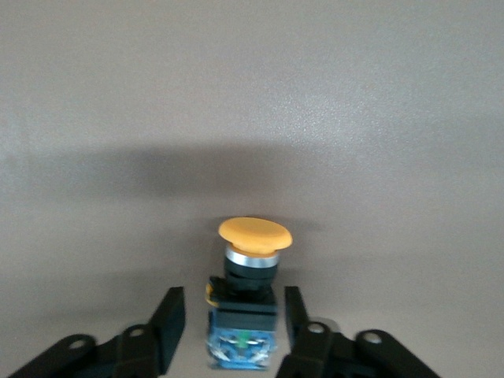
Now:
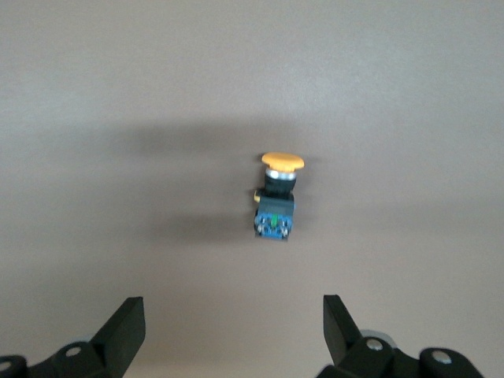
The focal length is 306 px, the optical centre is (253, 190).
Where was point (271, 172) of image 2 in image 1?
[235, 256]
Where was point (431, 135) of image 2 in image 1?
[496, 182]
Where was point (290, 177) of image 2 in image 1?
[269, 263]
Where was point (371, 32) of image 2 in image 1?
[390, 19]
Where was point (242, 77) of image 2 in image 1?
[182, 97]
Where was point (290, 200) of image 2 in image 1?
[270, 303]
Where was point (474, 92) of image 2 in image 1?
out of view
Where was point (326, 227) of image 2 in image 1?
hidden
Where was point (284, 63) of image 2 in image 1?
[251, 72]
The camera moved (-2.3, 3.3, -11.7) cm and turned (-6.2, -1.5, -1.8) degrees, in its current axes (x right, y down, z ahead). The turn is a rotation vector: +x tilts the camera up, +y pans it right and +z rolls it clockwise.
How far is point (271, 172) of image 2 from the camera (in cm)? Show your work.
Match in image 1: (235, 256)
Lens distortion: small
Corrected for the turn = (235, 256) rotated by (6.2, 1.5, 1.8) degrees = (242, 221)
Shift in y = 221 − 172 = 49 px
Pixels from centre = 221 − 190 = 31 px
Depth = (focal length × move down − pixels from centre × move ahead) / shift = (306 × 3.3 − 31 × (-11.7)) / 49 = (1009.8 − (-362.7)) / 49 = 1372.5 / 49 = 28.0 cm
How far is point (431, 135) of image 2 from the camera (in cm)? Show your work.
Match in image 1: (496, 182)
Lens distortion: small
Corrected for the turn = (496, 182) rotated by (6.2, 1.5, 1.8) degrees = (512, 156)
Shift in x = 512 − 431 = 81 px
Pixels from centre = 512 − 253 = 259 px
Depth = (focal length × move right − pixels from centre × move ahead) / shift = (306 × (-2.3) − 259 × (-11.7)) / 81 = (-703.8 − (-3030.3)) / 81 = 2326.5 / 81 = 28.7 cm
